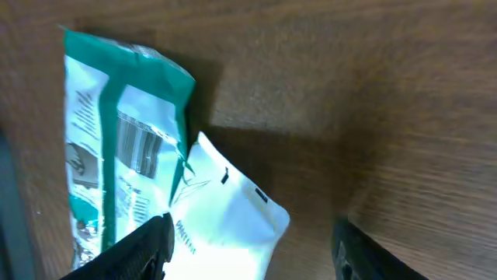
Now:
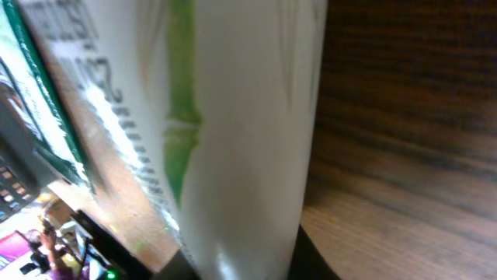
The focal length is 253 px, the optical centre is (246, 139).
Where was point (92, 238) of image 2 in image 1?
out of view
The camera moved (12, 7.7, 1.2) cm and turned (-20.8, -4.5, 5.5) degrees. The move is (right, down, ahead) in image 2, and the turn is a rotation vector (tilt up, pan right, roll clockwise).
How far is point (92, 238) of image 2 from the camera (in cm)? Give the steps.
Match in image 1: out of view, so can't triangulate
Depth: about 46.1 cm
